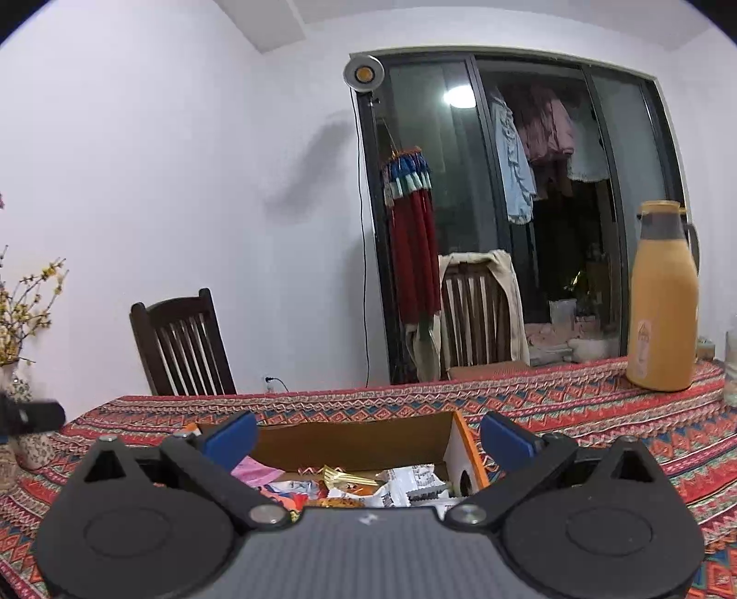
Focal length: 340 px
> What's the extra depth of the spot at pixel (504,311) beyond the spot at pixel (204,136), in feet? Round it.
1 foot
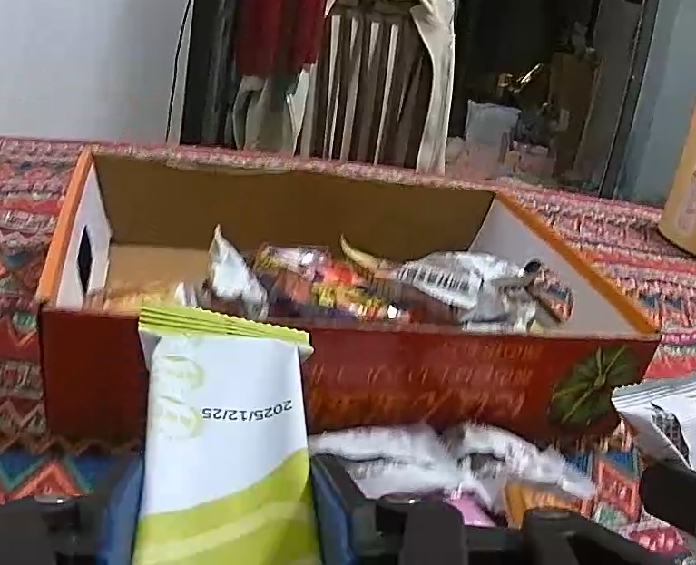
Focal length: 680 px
> What's the extra depth of the spot at pixel (665,135) beyond the spot at pixel (679,367)?
A: 4 feet
B: 7 feet
B
